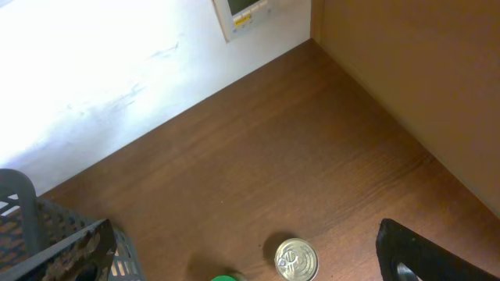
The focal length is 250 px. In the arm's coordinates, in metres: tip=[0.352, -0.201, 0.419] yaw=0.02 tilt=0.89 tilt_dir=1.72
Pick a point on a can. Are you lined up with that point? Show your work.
Can: at (297, 258)
Spot straight below the gripper: (284, 256)
Error right in the image ≈ 0.023 m
Error up in the image ≈ -0.004 m
Image right, in the arm's axes = (cos(yaw), sin(yaw)) = (cos(0.02), sin(0.02)) = (1.000, 0.020)
Image up, in the arm's axes = (-sin(yaw), cos(yaw)) = (-0.020, 1.000)
Move = error right × image right + error up × image up = 0.023 × (1.000, 0.020) + (-0.004) × (-0.020, 1.000) = (0.023, -0.004) m
New position = tip + move = (0.352, -0.201) + (0.023, -0.004) = (0.375, -0.205) m
Distance to move = √(0.023² + (-0.004)²) = 0.023 m
Lined up (within 0.02 m)? 0.023 ≥ 0.02, so no
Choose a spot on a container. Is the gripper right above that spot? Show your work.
Container: at (47, 233)
Spot straight below the gripper: (284, 256)
Error right in the image ≈ -0.271 m
Error up in the image ≈ 0.018 m
Image right, in the arm's axes = (cos(yaw), sin(yaw)) = (cos(0.02), sin(0.02)) = (1.000, 0.020)
Image up, in the arm's axes = (-sin(yaw), cos(yaw)) = (-0.020, 1.000)
Move = error right × image right + error up × image up = -0.271 × (1.000, 0.020) + 0.018 × (-0.020, 1.000) = (-0.271, 0.013) m
New position = tip + move = (0.352, -0.201) + (-0.271, 0.013) = (0.081, -0.188) m
Distance to move = √((-0.271)² + 0.013²) = 0.271 m
Lined up (within 0.02 m)? 0.271 ≥ 0.02, so no
